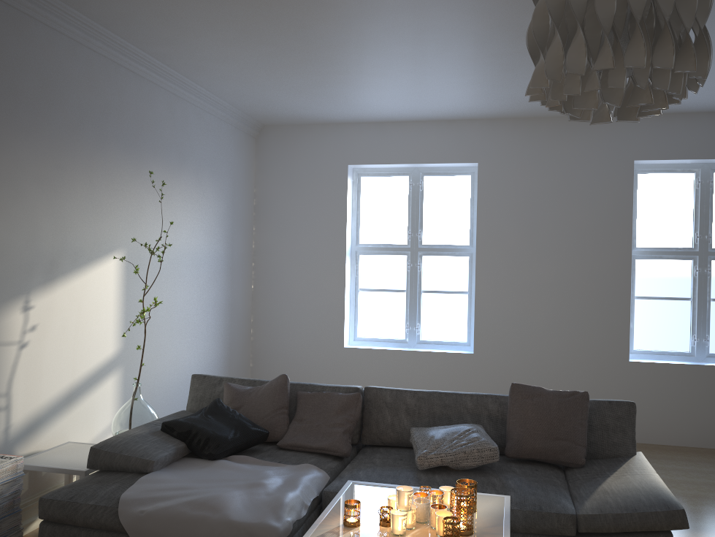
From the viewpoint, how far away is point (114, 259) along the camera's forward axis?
411cm

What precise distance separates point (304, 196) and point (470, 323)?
6.47 feet

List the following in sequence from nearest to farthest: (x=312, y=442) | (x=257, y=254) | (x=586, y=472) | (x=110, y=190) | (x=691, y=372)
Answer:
(x=586, y=472), (x=312, y=442), (x=110, y=190), (x=691, y=372), (x=257, y=254)

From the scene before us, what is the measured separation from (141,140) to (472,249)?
308 cm

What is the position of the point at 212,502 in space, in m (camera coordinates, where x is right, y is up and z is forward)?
(-0.59, -0.94, 2.60)

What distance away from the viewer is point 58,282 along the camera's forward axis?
3.61 meters

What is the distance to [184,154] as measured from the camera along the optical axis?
4.96 metres

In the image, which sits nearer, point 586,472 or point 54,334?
point 586,472

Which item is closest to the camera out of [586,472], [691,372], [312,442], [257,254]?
[586,472]

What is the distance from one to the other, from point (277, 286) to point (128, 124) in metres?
2.39

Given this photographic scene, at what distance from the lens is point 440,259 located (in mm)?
6125

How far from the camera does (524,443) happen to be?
3263 mm

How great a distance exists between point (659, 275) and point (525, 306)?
1205 millimetres

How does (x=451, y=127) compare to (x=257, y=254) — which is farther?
(x=257, y=254)

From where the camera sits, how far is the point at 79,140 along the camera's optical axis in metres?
3.77

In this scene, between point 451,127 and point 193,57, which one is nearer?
point 193,57

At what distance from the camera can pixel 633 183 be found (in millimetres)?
5499

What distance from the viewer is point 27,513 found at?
336 cm

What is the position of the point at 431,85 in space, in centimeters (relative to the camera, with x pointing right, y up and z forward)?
(55, 135, 481)

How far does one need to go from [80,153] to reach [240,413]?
5.78 ft

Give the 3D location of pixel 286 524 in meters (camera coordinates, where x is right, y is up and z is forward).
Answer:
(-0.28, -1.00, 2.51)

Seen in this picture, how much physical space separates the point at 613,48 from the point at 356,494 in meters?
1.94

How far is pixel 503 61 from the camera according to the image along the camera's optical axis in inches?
166
